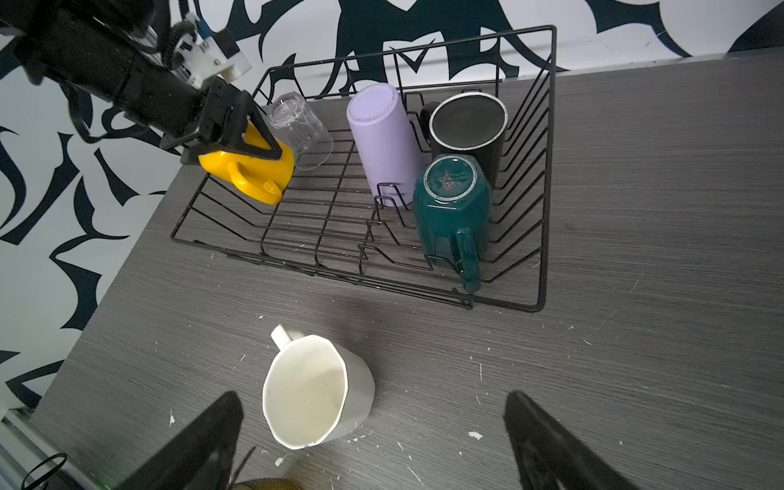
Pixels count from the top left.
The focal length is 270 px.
> In a horizontally flipped, selfie-style version of this photo, is the yellow mug located at 259,177 on the left or right?
1: left
2: right
2
> If the next step is backing off from the white mug located at 319,386, which way, right or left in the camera image, should the gripper head?
1: left
2: right
2
> If the items were listed from top to bottom as they appear in the image, would the dark-green mug located at 453,188 come before the white mug located at 319,386?
1: no
2: yes
2
> A curtain drawn across the picture starting from the right side would cover which first, the dark-green mug located at 453,188 or the white mug located at 319,386?
1: the white mug
2: the dark-green mug
2
